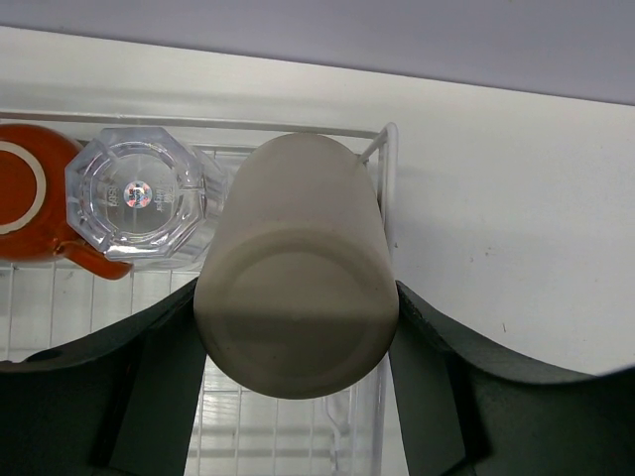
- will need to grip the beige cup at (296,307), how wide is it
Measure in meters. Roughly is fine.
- 0.06 meters
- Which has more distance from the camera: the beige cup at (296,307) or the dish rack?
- the dish rack
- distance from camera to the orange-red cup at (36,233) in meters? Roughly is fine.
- 0.21 meters
